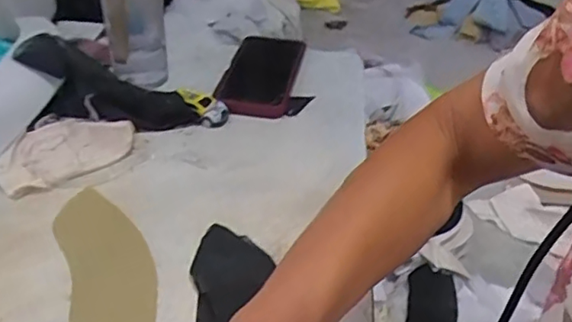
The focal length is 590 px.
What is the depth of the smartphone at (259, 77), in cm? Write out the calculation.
Edge pixels: (269, 37), (246, 115)
Physical size across the view: about 9.3 cm
Apparent size = sqrt((269 - 246)^2 + (115 - 37)^2) = 81 px
Distance from the camera = focal length * physical size / apparent size = 590 * 9.3 / 81 = 67.7 cm
